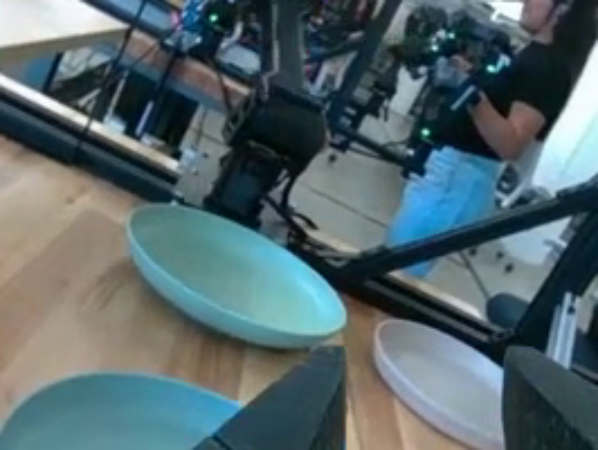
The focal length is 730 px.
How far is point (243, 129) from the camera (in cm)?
71.9
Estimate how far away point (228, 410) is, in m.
0.440
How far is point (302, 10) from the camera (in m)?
0.872
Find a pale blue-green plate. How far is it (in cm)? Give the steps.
Position in the image: (232, 280)
Edges: (126, 227), (335, 332)
Span in pixels = sqrt((335 - 126)^2 + (332 - 227)^2) = 234 px
Real span ≈ 19.3 cm
Depth = focal length * real span / span in pixels = 730 * 19.3 / 234 = 60.2 cm
